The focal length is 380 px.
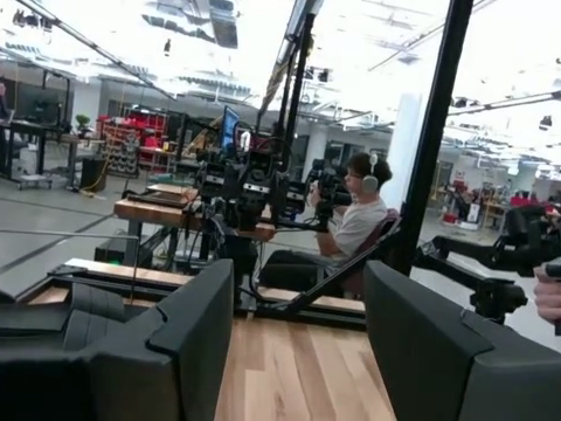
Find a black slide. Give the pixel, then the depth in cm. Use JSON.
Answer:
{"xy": [22, 316], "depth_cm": 50.1}

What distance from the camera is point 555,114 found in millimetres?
4616

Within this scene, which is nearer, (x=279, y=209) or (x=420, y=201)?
(x=279, y=209)

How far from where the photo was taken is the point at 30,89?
4935 mm

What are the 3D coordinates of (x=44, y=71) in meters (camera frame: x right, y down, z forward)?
(-3.148, -1.852, 4.941)

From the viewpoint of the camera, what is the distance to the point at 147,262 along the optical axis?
92.37 inches

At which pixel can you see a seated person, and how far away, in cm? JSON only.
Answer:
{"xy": [354, 222], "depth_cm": 218.8}

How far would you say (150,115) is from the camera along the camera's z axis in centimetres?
519.9

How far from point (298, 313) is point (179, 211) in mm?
1188

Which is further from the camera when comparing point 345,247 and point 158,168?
point 158,168

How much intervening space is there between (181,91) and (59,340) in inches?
201.84

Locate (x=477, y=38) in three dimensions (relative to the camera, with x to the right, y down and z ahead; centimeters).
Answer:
(209.4, -183.6, 407.1)

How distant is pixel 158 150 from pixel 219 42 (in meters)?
1.666

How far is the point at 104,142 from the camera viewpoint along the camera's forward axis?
5.193 m

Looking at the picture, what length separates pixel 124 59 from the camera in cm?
496.2

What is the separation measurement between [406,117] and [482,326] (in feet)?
16.102

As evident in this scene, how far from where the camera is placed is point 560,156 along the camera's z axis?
15.427ft

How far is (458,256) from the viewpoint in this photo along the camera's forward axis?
3.399 feet

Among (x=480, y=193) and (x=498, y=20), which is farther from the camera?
(x=480, y=193)
